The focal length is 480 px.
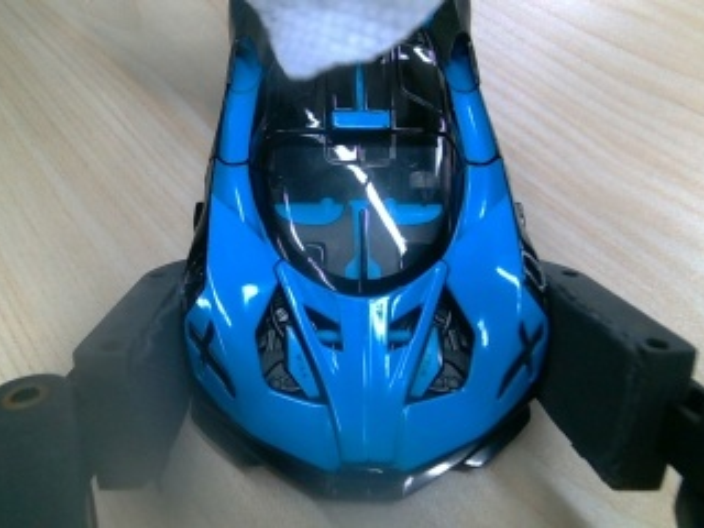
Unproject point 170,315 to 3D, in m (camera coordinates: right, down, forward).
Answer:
(-0.029, 0.008, 0.073)

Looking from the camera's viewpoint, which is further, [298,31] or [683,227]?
[683,227]

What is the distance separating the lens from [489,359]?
0.279 ft

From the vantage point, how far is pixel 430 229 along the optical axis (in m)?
0.096

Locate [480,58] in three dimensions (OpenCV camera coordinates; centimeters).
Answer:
(4.2, -6.7, 15.9)

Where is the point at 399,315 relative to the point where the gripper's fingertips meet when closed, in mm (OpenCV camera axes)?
(9, 3, -25)

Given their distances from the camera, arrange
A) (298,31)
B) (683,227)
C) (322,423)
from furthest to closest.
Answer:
(683,227), (298,31), (322,423)

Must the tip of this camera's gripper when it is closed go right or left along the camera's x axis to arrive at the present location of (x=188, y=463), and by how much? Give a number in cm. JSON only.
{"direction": "left", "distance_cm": 3.2}

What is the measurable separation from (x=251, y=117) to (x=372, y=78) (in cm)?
2.6

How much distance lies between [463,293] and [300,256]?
1.22 inches

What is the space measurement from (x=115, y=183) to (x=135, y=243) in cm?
2.1

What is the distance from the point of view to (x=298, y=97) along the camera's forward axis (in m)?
0.096

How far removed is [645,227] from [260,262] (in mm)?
100

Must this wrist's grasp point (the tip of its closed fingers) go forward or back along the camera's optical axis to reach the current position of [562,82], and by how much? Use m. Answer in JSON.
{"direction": "forward", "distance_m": 0.042}

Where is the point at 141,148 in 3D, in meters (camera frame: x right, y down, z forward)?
(-0.060, -0.033, 0.133)

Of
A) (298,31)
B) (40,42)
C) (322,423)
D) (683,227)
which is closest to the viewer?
(322,423)

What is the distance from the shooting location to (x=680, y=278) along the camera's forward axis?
0.120 metres

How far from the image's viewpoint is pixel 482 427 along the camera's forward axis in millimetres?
83

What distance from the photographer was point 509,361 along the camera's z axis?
8.4cm

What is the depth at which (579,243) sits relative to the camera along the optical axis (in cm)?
12.4

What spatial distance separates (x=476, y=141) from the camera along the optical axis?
0.107m

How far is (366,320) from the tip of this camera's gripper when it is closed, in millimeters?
27

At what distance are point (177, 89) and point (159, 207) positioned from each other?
0.152 ft

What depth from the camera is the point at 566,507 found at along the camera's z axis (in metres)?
0.093

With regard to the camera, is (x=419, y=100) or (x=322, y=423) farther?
(x=419, y=100)

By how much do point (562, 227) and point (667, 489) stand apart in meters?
0.061
